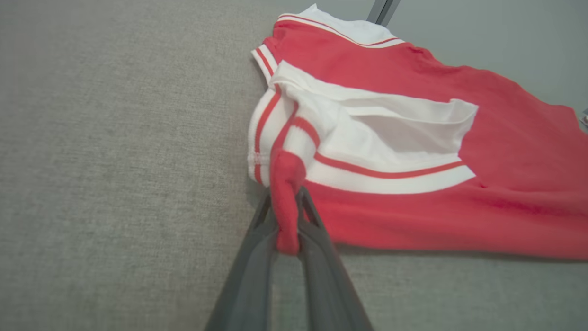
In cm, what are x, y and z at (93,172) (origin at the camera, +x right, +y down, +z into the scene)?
(-10.3, 0.3, 11.4)

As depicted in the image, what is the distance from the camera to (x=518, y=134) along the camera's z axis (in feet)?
0.73

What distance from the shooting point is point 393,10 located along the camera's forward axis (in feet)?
2.09

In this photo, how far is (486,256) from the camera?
0.15 meters

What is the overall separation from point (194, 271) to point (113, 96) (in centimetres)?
12.3

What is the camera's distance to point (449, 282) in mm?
135

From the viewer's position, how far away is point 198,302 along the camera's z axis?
0.10 metres

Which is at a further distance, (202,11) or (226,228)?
(202,11)

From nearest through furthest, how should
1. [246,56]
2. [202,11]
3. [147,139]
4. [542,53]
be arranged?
1. [147,139]
2. [246,56]
3. [202,11]
4. [542,53]

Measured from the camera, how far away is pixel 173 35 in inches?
7.86

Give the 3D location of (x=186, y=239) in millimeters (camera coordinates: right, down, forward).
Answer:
(-52, 36, 108)

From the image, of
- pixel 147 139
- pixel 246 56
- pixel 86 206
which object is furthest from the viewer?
pixel 246 56

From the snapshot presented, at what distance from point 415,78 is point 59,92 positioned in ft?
0.98

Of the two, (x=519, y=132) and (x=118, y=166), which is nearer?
(x=118, y=166)

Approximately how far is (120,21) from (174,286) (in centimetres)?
22.9

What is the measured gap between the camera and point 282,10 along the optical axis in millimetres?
306

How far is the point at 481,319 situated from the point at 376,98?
15.1 centimetres

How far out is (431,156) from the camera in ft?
0.55

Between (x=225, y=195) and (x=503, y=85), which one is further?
(x=503, y=85)

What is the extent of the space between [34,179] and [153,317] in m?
0.09

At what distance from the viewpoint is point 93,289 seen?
8.9cm

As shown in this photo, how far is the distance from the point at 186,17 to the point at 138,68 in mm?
99

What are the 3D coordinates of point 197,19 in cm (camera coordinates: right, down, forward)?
(-9.5, -14.4, 22.8)
